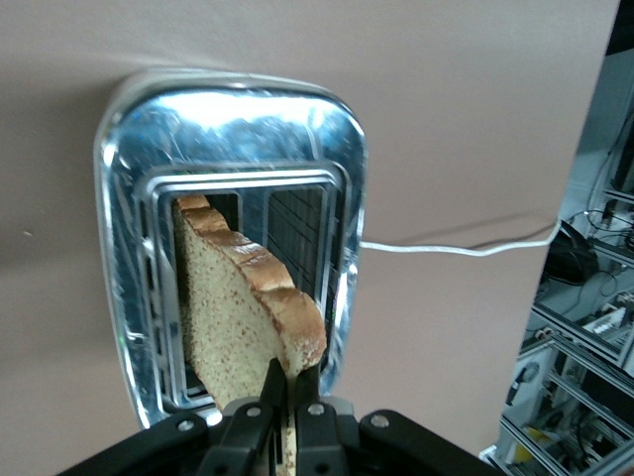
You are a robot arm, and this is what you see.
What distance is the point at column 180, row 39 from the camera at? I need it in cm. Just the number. 32
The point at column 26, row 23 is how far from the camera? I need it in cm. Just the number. 28
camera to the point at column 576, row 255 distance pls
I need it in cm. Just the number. 134
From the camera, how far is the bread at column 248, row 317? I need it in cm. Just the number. 17
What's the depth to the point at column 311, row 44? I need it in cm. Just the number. 37
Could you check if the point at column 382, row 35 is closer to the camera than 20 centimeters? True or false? False
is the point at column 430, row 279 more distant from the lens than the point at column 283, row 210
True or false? True
